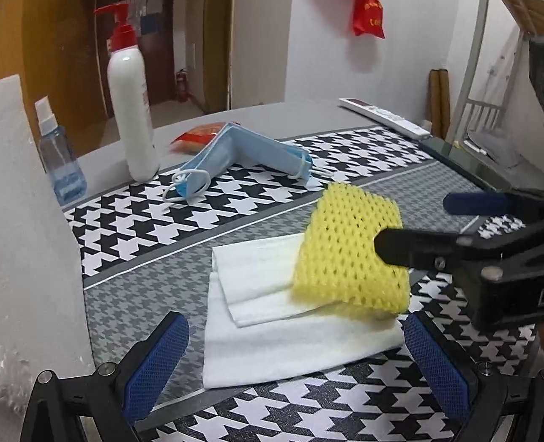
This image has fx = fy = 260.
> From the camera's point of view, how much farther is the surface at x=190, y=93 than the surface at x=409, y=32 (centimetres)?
181.5 cm
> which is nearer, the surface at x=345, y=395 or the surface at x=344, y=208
the surface at x=345, y=395
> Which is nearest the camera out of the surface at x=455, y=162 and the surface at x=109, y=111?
the surface at x=455, y=162
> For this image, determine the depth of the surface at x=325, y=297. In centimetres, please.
14.2 cm
